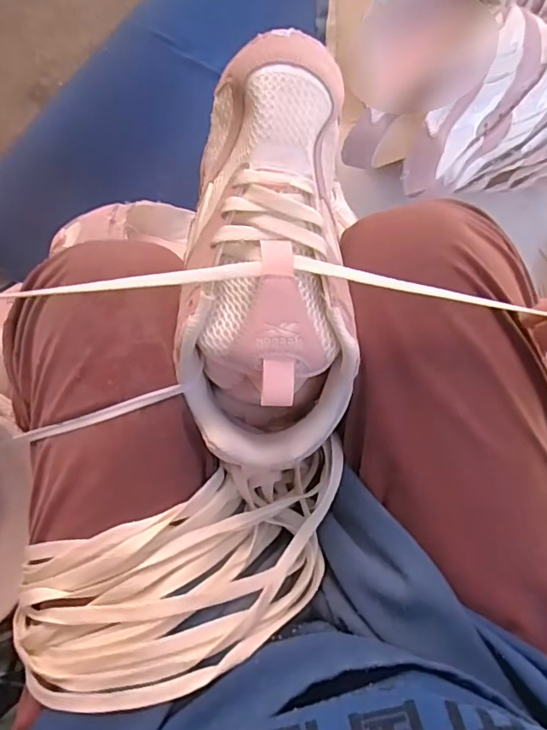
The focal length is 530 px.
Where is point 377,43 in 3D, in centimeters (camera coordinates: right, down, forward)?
(12.5, -38.7, 63.5)

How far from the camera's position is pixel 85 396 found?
28.6 centimetres

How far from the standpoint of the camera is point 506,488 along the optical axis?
10.54 inches

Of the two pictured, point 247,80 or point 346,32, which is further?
point 346,32

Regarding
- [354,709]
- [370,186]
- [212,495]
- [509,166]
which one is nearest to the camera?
[354,709]

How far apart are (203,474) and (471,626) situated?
0.537 ft

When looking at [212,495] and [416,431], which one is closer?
[416,431]

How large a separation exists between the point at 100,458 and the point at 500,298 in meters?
0.231

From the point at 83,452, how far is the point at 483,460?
0.210 meters

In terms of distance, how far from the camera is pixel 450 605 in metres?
0.276

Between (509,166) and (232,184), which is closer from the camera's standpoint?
(232,184)

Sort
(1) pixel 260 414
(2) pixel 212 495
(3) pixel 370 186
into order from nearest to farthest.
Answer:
(2) pixel 212 495 < (1) pixel 260 414 < (3) pixel 370 186

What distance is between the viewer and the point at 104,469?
280mm

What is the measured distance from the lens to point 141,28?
65.2cm

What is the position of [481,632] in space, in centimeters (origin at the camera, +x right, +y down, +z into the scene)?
(10.7, 13.8, 27.2)

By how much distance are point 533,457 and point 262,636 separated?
17.0 cm

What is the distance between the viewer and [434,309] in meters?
0.272

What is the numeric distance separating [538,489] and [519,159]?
0.457 metres

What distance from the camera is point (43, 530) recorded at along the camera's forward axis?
29.2 cm

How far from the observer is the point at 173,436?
0.946 ft

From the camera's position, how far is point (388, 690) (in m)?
0.230

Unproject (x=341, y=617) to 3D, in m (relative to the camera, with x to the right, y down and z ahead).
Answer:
(0.039, 0.145, 0.305)

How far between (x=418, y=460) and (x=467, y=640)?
0.095 meters
